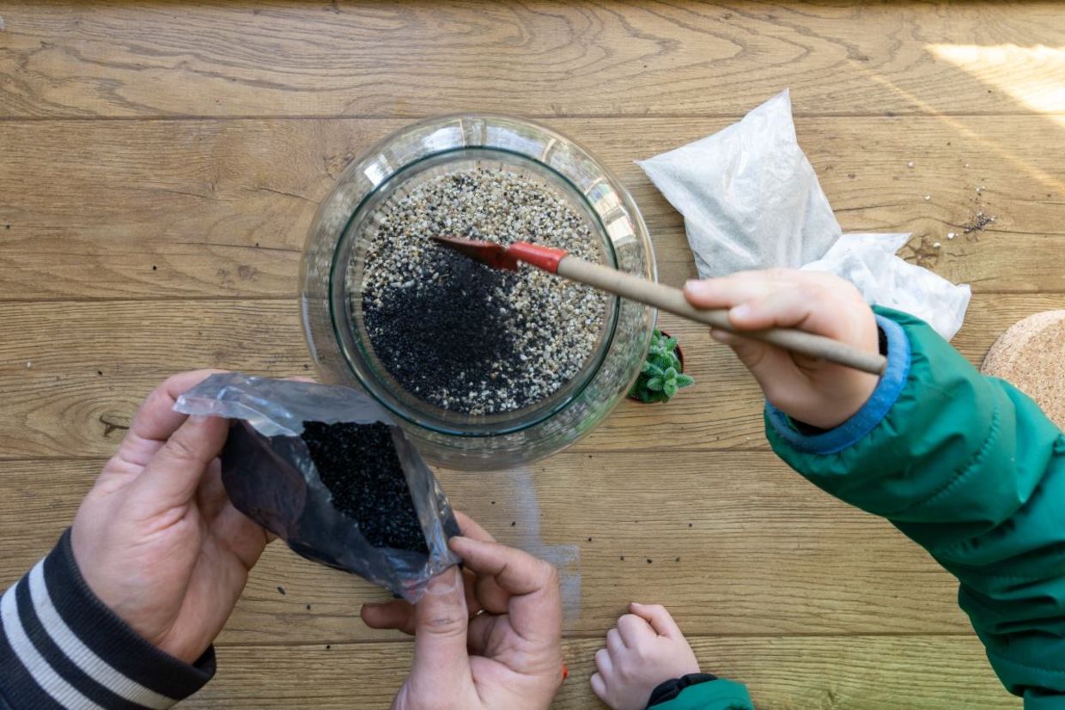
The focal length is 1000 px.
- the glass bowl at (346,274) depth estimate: 57.4cm.
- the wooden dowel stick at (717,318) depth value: 47.1cm.
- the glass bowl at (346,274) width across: 20.6cm.
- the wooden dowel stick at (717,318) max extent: 15.8cm.
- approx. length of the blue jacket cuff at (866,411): 7.7cm.
